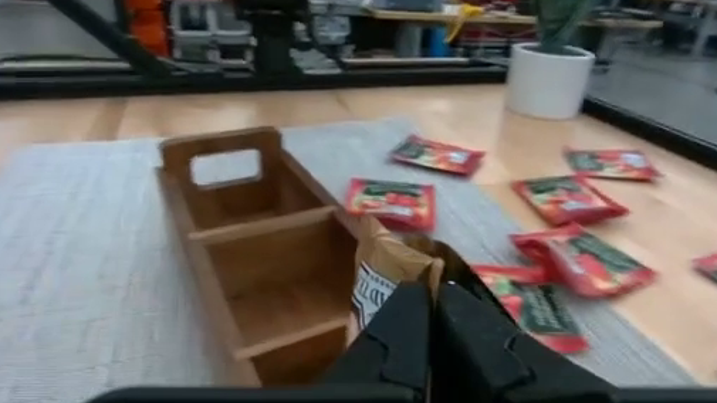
Q: Find the difference in distance from the camera, pixel (x=365, y=125) versus pixel (x=538, y=274). I need it in centimetres. Leave out the unit.
A: 23
Q: In this picture, how far from the camera is pixel (x=633, y=121)? I need it in centimetres. Leave out the unit.
A: 51
Q: From the camera, how far is pixel (x=321, y=163)? I need it in centimetres. Leave out the unit.
A: 40
Q: Say the depth of pixel (x=455, y=297). I need it in centimetres. Leave out the unit.
A: 9
Q: Which one is farther, camera-wise: pixel (x=138, y=46) or pixel (x=378, y=315)?
A: pixel (x=138, y=46)
